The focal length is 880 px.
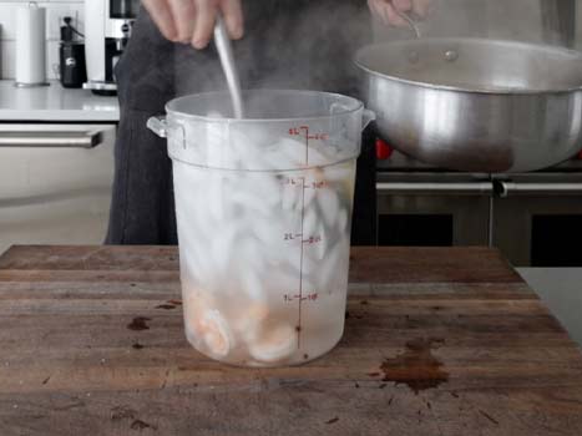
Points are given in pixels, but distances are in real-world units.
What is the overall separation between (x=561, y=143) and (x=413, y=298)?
0.19 metres

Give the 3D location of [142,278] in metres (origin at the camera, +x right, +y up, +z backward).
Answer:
(-0.15, -0.06, -0.86)

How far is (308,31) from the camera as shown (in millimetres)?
1133

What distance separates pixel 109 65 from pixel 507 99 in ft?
4.78

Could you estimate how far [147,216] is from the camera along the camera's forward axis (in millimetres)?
1159

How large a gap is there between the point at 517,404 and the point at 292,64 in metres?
0.65

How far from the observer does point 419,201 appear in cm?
187

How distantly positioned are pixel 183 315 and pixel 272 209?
15 cm

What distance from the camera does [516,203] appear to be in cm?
187

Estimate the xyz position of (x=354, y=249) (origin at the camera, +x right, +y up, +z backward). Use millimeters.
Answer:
(71, -35, -979)

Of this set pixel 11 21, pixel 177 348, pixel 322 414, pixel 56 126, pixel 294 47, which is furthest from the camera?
pixel 11 21

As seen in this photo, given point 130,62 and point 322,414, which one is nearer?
point 322,414

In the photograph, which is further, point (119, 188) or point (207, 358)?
point (119, 188)

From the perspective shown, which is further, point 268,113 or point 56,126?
point 56,126

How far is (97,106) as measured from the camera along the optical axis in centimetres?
187

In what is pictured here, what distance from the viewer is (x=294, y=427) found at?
0.57 meters

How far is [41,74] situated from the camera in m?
2.21

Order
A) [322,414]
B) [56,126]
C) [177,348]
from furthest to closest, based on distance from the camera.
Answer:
1. [56,126]
2. [177,348]
3. [322,414]

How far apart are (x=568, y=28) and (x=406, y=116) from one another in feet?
5.37

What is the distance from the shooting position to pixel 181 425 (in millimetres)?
569

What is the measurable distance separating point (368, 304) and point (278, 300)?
0.16 m

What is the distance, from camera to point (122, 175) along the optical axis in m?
1.16

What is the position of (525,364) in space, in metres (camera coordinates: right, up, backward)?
(0.18, -0.11, -0.67)
